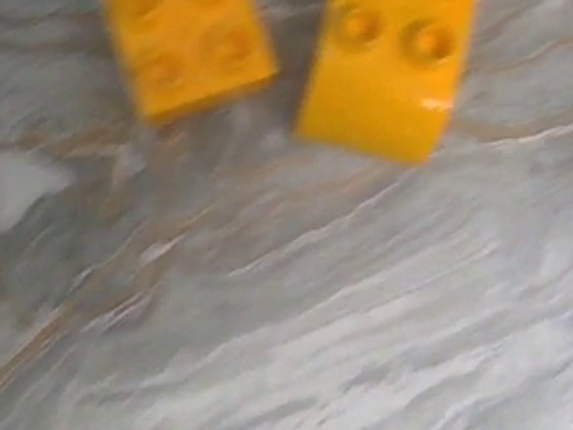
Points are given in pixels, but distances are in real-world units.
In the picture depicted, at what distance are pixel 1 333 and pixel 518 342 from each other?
0.125 m

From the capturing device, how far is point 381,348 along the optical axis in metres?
0.200

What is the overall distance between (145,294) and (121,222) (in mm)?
18

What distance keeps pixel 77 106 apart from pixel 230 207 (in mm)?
45

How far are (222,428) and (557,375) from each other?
0.082 meters

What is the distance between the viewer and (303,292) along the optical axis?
0.198 m

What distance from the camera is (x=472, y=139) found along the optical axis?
0.204 m

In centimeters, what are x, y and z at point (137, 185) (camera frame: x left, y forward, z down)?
(3.6, 19.5, -0.7)

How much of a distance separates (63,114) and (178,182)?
3.3cm

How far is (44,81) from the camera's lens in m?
0.193

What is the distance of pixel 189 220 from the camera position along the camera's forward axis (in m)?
0.196

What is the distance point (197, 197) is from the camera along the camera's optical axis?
0.644 ft

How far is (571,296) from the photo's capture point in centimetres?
20.5

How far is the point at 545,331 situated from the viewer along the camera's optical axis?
204 millimetres

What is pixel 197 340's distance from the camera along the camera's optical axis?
0.640 feet

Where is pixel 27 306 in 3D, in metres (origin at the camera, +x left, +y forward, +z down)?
(0.063, 0.191, 0.022)

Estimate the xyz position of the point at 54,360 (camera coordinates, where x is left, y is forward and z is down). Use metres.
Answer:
(0.056, 0.191, 0.035)

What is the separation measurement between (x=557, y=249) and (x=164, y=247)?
96 mm
